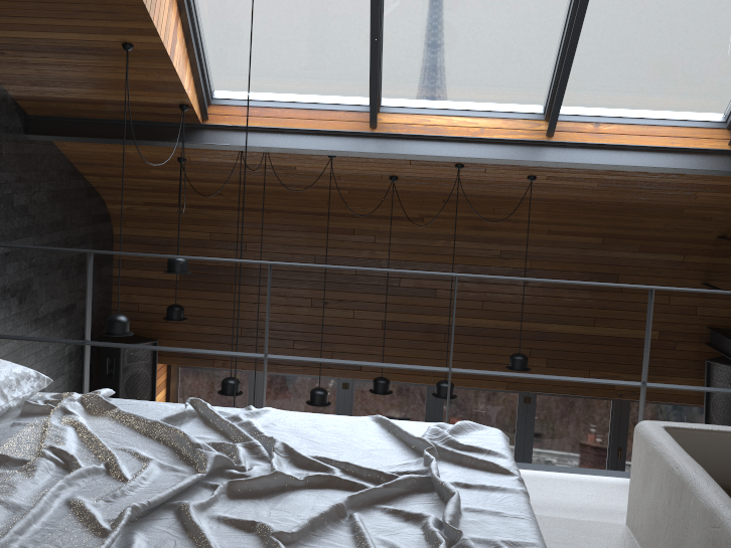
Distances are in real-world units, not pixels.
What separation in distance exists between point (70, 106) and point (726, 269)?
6.26 m

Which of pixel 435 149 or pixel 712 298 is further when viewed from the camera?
pixel 712 298

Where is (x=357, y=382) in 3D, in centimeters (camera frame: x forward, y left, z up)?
(966, 9, -116)

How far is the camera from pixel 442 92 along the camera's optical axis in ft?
21.8

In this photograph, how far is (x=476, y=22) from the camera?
6083 mm

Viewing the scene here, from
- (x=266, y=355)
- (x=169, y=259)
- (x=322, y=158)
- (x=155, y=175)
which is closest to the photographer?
(x=266, y=355)

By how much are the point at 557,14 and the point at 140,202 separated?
455 centimetres

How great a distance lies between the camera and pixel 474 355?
9094 mm

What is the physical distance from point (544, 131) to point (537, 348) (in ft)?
9.86

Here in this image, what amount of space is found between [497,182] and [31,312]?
3999 mm

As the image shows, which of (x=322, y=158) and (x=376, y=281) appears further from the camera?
(x=376, y=281)

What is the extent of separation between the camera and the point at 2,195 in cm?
644

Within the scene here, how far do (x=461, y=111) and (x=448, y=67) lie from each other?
41 cm

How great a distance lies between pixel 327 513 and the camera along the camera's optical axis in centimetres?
200

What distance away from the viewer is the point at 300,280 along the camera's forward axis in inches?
358

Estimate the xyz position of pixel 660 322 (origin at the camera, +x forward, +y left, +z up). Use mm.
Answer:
(8976, -2878, -467)

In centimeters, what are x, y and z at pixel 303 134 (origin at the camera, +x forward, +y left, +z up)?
(674, 47, 107)

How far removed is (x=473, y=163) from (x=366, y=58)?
1327mm

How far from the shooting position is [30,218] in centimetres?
698

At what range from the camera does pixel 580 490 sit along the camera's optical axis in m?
4.17

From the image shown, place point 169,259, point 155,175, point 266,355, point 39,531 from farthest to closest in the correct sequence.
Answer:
1. point 155,175
2. point 169,259
3. point 266,355
4. point 39,531

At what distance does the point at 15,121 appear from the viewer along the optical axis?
6565 millimetres
